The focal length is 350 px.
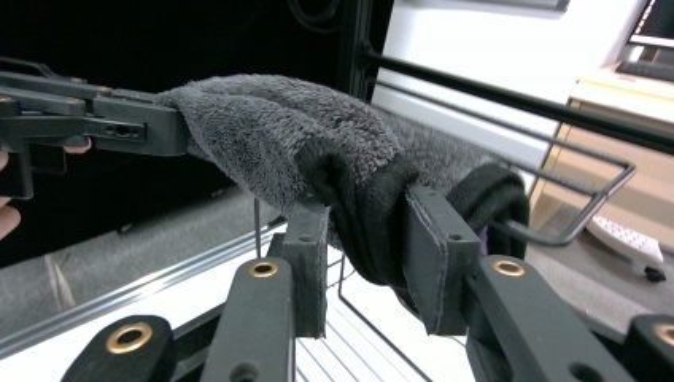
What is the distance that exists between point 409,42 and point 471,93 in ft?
1.798

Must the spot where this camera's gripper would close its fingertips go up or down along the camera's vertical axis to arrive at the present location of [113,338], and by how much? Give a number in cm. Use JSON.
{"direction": "down", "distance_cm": 1.7}

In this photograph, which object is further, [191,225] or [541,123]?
[191,225]

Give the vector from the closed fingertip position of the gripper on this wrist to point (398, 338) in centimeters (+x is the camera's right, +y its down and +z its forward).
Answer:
(6.0, 15.7, 27.0)

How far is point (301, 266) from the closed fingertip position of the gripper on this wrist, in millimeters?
45

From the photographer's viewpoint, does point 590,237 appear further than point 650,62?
Yes

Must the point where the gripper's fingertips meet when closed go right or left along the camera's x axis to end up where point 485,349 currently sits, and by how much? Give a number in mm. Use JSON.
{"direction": "right", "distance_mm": 21}

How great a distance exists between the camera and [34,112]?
15.1 cm

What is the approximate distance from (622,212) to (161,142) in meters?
1.401

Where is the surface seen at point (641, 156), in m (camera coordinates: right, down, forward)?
(0.935, -0.104, 1.050)

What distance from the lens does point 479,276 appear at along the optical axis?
6.7cm

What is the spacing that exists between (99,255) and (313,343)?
1.290m

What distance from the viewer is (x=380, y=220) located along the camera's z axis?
0.095m

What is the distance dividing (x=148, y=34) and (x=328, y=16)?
0.668 meters

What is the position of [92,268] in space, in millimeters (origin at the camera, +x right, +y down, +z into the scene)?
(-890, 283, 1254)

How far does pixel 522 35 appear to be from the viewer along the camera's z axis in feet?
3.743

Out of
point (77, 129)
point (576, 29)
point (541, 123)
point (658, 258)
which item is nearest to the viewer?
point (77, 129)

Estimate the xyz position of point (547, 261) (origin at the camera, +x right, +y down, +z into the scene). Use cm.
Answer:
(88.6, 29.8, 144.0)

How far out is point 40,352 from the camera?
0.334 meters

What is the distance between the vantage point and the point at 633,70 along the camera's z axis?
3.716 feet

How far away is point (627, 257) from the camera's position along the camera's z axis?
149.4 cm

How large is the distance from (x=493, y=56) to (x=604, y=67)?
1.241 feet

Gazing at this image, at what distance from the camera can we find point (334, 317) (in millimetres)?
400

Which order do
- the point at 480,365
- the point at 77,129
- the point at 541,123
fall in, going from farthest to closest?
the point at 541,123
the point at 77,129
the point at 480,365

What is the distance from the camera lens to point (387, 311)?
0.413m

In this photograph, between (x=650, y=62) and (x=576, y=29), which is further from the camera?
(x=650, y=62)

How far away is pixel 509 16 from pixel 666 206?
2.511 feet
